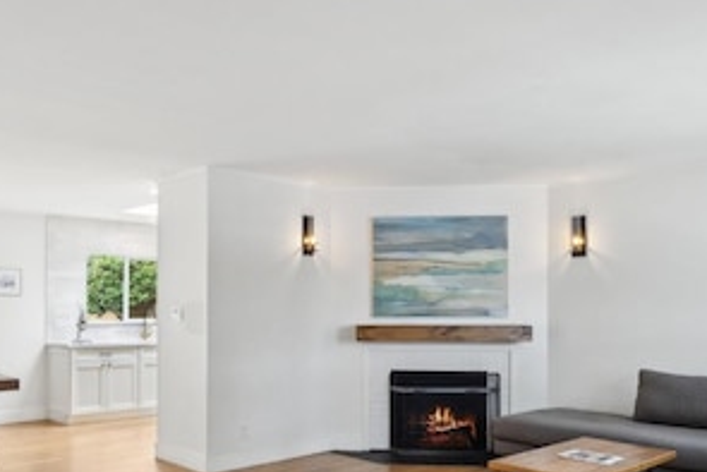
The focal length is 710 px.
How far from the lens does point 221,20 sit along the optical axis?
285 centimetres

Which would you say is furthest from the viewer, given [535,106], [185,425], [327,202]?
[327,202]

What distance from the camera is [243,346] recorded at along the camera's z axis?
549 cm

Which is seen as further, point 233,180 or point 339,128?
point 233,180

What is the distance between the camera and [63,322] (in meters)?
7.88

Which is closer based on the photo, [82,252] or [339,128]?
[339,128]

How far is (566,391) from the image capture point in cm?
614

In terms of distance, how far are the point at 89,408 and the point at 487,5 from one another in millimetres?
6334

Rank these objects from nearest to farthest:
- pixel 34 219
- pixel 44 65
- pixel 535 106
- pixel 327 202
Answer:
pixel 44 65, pixel 535 106, pixel 327 202, pixel 34 219

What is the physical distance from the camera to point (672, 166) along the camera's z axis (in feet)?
19.0

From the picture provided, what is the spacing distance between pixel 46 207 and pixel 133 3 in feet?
17.4

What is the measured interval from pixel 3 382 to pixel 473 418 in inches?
149

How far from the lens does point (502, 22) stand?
2969 mm

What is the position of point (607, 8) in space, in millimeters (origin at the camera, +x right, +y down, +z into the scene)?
(927, -823, 2869)

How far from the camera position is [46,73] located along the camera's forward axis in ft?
11.0

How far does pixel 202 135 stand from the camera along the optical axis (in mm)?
4529

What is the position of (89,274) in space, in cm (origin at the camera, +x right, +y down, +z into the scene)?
(-316, 47, 819)

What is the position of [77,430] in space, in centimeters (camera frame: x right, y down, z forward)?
(-289, 202, 693)

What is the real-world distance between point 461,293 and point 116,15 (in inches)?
165

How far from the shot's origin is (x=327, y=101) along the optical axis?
3914mm

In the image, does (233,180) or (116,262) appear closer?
(233,180)

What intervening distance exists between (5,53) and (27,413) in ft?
18.3

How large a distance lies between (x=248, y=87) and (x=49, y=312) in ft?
17.5
